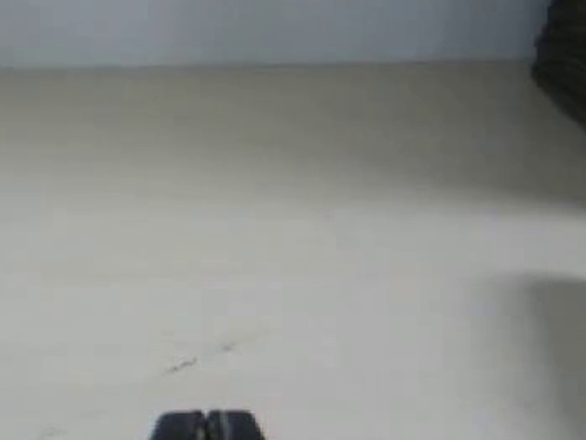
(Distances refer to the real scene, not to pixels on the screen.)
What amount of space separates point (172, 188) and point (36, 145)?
0.110m

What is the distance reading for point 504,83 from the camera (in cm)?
66.3

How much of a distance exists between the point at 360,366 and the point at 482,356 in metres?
0.058

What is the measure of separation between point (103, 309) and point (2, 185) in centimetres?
14.3

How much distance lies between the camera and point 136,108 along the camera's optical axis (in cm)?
60.1

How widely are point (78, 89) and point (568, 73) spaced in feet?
1.168

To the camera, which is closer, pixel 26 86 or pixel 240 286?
pixel 240 286

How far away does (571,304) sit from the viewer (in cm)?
43.5

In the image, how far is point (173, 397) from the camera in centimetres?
35.9

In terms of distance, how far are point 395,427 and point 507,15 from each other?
1.408ft

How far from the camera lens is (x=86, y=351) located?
0.379 metres

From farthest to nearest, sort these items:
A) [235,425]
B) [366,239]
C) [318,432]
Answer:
[366,239] → [318,432] → [235,425]

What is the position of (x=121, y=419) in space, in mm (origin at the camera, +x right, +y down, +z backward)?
(-73, 85, -346)

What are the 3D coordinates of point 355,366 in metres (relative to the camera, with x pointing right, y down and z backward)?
(0.028, 0.068, -0.384)

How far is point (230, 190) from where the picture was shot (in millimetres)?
511

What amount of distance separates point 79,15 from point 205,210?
0.240m

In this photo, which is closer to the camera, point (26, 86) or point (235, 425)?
point (235, 425)

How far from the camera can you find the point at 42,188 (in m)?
0.498

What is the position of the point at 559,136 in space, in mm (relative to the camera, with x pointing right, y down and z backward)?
(179, -56, -591)

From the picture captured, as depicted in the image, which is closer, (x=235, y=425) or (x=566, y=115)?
(x=235, y=425)

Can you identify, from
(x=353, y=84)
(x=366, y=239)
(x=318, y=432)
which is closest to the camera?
(x=318, y=432)

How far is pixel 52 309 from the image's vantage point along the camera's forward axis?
0.403m

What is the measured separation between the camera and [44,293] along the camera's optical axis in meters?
0.414
